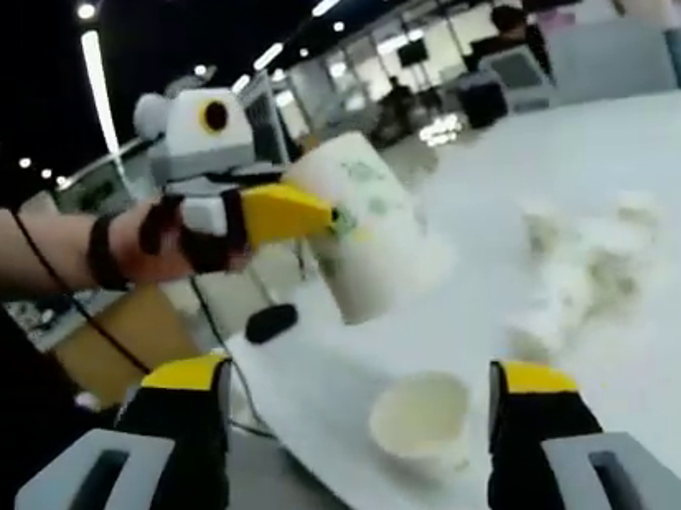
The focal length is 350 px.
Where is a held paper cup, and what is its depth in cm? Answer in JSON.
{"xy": [368, 230], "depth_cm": 15.6}
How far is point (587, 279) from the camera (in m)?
0.27
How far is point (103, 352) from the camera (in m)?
1.42
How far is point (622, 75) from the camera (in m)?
0.81
